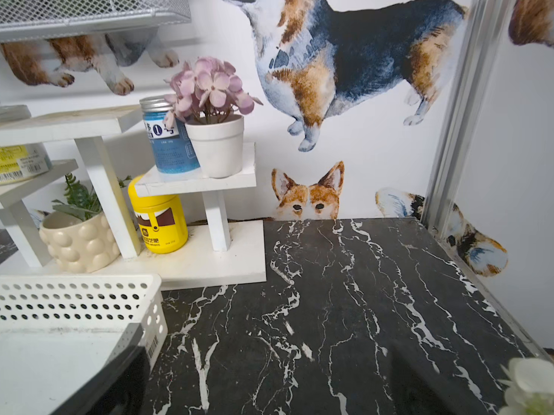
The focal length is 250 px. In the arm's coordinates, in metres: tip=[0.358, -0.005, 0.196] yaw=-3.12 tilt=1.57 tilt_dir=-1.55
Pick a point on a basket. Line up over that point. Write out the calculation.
Basket: at (15, 339)
Where the gripper would land: below the picture
Offset right in the picture ≈ -0.343 m
Offset up in the picture ≈ 0.160 m
Picture right, in the arm's axes = (cos(yaw), sin(yaw)) = (cos(-3.12), sin(-3.12)) = (-1.000, -0.022)
Picture up, in the arm's axes = (-sin(yaw), cos(yaw)) = (0.022, -1.000)
Move = offset right × picture right + offset up × picture up = -0.343 × (-1.000, -0.022) + 0.160 × (0.022, -1.000) = (0.347, -0.152) m
New position = tip + move = (0.358, -0.005) + (0.347, -0.152) = (0.705, -0.157) m
Length of the move = √(0.347² + (-0.152)²) = 0.379 m
Lined up to begin with (within 0.02 m)? 0.379 ≥ 0.02, so no
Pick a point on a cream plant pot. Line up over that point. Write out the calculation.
Cream plant pot: at (80, 243)
Where the gripper would land: below the picture
Offset right in the picture ≈ -0.292 m
Offset up in the picture ≈ 0.258 m
Picture right, in the arm's axes = (cos(yaw), sin(yaw)) = (cos(-3.12), sin(-3.12)) = (-1.000, -0.022)
Picture up, in the arm's axes = (-sin(yaw), cos(yaw)) = (0.022, -1.000)
Move = offset right × picture right + offset up × picture up = -0.292 × (-1.000, -0.022) + 0.258 × (0.022, -1.000) = (0.298, -0.252) m
New position = tip + move = (0.358, -0.005) + (0.298, -0.252) = (0.656, -0.257) m
Length of the move = √(0.298² + (-0.252)²) = 0.390 m
Lined up to begin with (within 0.02 m)? 0.390 ≥ 0.02, so no
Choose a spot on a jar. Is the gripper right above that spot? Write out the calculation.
Jar: at (174, 152)
Where the gripper would land: below the picture
Offset right in the picture ≈ -0.119 m
Offset up in the picture ≈ 0.253 m
Picture right, in the arm's axes = (cos(yaw), sin(yaw)) = (cos(-3.12), sin(-3.12)) = (-1.000, -0.022)
Picture up, in the arm's axes = (-sin(yaw), cos(yaw)) = (0.022, -1.000)
Move = offset right × picture right + offset up × picture up = -0.119 × (-1.000, -0.022) + 0.253 × (0.022, -1.000) = (0.125, -0.250) m
New position = tip + move = (0.358, -0.005) + (0.125, -0.250) = (0.483, -0.255) m
Length of the move = √(0.125² + (-0.250)²) = 0.280 m
Lined up (within 0.02 m)? 0.280 ≥ 0.02, so no
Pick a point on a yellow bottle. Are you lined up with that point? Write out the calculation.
Yellow bottle: at (158, 210)
Where the gripper would land: below the picture
Offset right in the picture ≈ -0.179 m
Offset up in the picture ≈ 0.291 m
Picture right, in the arm's axes = (cos(yaw), sin(yaw)) = (cos(-3.12), sin(-3.12)) = (-1.000, -0.022)
Picture up, in the arm's axes = (-sin(yaw), cos(yaw)) = (0.022, -1.000)
Move = offset right × picture right + offset up × picture up = -0.179 × (-1.000, -0.022) + 0.291 × (0.022, -1.000) = (0.185, -0.287) m
New position = tip + move = (0.358, -0.005) + (0.185, -0.287) = (0.543, -0.292) m
Length of the move = √(0.185² + (-0.287)²) = 0.341 m
Lined up (within 0.02 m)? 0.341 ≥ 0.02, so no
